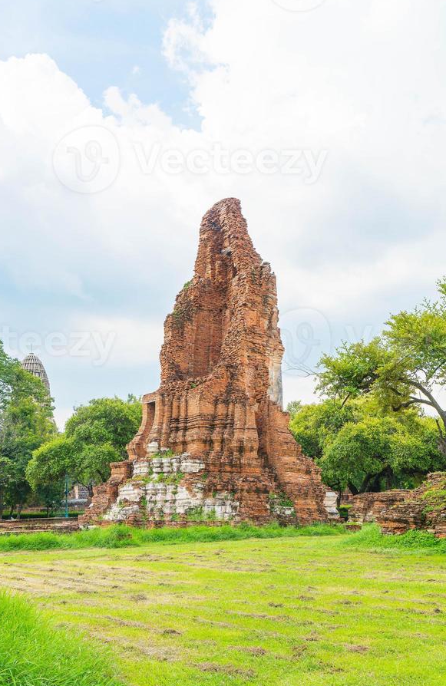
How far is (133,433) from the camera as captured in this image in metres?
40.2

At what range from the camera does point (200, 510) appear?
19.1 metres

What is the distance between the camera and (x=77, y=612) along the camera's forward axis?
6.75 metres

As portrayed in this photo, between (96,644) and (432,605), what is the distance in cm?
451

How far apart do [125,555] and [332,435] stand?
2377 centimetres

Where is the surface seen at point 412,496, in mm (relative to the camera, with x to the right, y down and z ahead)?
(5742, 4640, 17508)

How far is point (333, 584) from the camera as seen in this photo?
893cm

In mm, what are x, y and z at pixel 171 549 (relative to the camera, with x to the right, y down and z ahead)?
(-1354, 5426, 15199)

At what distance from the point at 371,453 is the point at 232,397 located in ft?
51.8

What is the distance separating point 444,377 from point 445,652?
11049 millimetres

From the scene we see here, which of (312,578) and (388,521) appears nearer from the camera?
(312,578)

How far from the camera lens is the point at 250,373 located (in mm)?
22450

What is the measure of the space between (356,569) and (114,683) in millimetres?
7265

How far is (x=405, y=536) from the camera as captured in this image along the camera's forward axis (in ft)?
48.3

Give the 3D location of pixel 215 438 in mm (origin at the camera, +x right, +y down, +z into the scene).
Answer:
(-279, 3473, 21037)

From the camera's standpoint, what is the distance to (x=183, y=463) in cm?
2052

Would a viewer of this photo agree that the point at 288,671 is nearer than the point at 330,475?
Yes

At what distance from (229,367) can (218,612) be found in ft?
51.2

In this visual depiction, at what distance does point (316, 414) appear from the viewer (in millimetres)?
38727

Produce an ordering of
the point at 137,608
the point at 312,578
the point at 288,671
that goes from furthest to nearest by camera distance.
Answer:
the point at 312,578 → the point at 137,608 → the point at 288,671

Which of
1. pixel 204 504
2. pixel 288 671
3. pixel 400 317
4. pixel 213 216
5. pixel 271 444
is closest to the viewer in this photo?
pixel 288 671

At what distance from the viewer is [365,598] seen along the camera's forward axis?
7744mm
